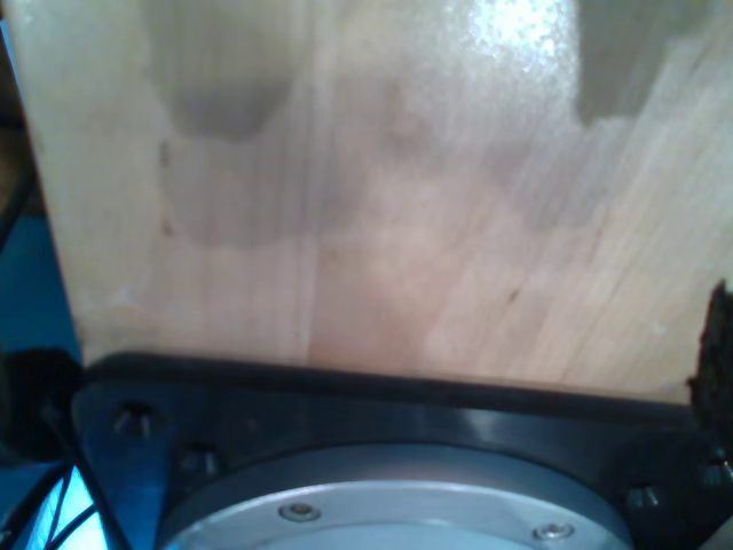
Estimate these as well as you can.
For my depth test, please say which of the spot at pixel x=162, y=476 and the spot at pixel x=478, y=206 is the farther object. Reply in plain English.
The spot at pixel x=162, y=476, it's more distant.
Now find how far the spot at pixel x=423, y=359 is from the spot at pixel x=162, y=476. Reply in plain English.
About 6.4 cm apart.
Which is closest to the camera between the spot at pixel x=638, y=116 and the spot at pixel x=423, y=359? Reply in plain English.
The nearer one is the spot at pixel x=638, y=116.
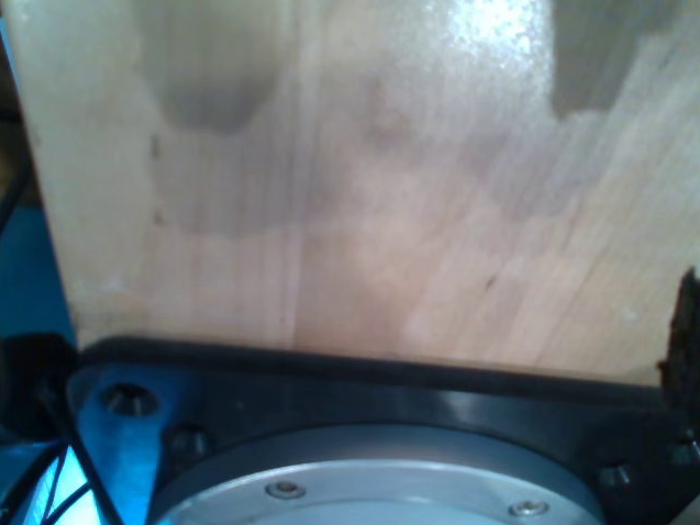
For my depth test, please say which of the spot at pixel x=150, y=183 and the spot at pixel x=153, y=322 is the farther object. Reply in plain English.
The spot at pixel x=153, y=322, it's more distant.
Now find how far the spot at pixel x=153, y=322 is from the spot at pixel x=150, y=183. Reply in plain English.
About 3.4 cm apart.
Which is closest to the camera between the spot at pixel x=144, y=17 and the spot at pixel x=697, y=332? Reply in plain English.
The nearer one is the spot at pixel x=144, y=17.
